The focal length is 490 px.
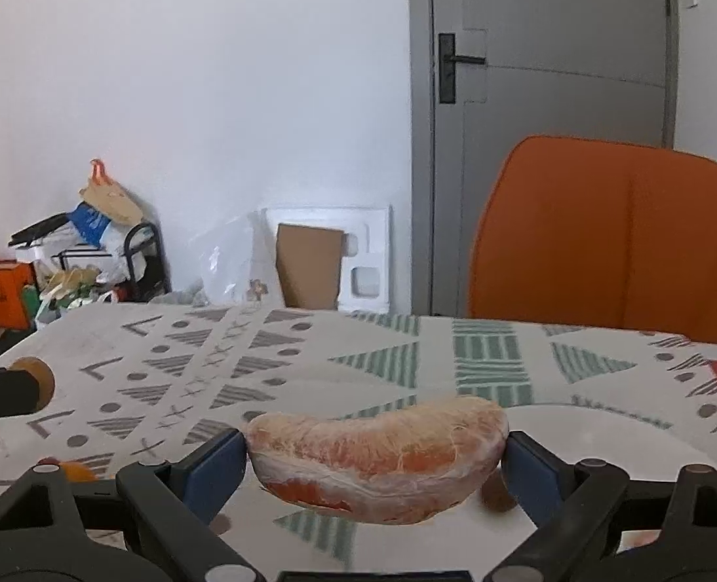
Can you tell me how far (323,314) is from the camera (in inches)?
18.94

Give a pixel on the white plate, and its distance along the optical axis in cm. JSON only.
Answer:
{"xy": [609, 430], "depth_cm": 25.0}

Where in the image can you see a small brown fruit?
[493, 492]

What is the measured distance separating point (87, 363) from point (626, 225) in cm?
69.9

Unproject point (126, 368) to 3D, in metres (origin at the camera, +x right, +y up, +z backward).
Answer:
(-0.206, -0.066, -0.397)

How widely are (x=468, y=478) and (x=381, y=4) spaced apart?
1610 mm

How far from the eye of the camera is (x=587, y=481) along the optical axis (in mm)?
81

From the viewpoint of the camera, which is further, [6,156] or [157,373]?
[6,156]

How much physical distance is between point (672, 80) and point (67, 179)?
239.3cm

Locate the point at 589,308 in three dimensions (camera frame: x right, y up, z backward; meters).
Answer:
(0.321, -0.021, -0.629)

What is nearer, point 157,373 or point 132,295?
point 157,373

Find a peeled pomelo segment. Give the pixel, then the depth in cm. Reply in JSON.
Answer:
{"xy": [377, 457], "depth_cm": 11.0}

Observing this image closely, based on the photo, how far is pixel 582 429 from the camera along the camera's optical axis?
256mm

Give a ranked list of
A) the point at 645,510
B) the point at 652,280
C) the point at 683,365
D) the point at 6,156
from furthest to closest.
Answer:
the point at 6,156, the point at 652,280, the point at 683,365, the point at 645,510

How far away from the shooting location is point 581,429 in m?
0.257

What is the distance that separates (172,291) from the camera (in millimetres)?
1952

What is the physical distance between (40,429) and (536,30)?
1586 millimetres

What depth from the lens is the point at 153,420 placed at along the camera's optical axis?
324mm

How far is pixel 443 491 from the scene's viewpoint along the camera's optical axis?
0.352ft

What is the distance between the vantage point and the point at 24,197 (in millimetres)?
1937
